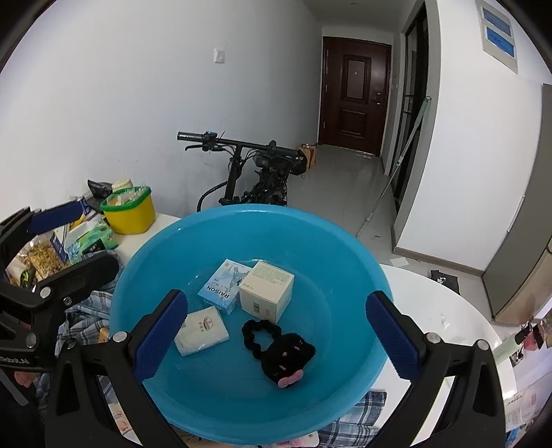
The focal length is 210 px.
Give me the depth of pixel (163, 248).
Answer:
That's 29.5cm.
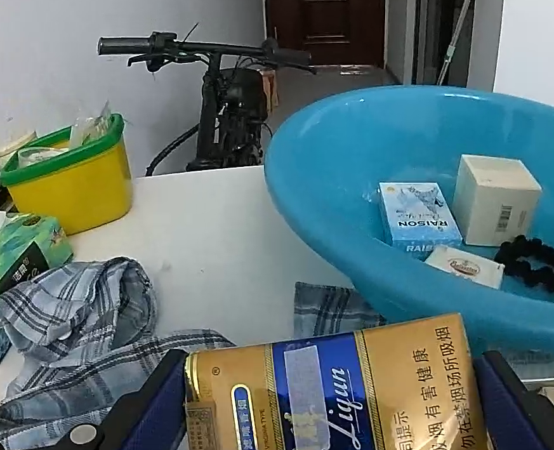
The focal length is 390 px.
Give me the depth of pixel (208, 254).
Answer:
That's 32.9cm.
